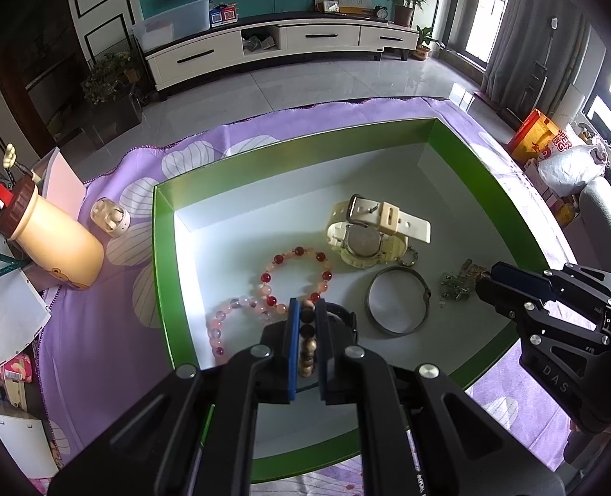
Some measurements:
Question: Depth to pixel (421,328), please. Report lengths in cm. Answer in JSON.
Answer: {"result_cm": 17.5}

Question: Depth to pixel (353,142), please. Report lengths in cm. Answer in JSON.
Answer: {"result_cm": 19.5}

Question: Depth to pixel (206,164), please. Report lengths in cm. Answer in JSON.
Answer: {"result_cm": 16.0}

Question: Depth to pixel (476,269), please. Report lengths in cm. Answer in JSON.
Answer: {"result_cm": 18.7}

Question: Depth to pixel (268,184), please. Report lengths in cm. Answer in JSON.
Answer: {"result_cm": 20.4}

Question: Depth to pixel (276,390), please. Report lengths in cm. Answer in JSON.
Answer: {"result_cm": 6.8}

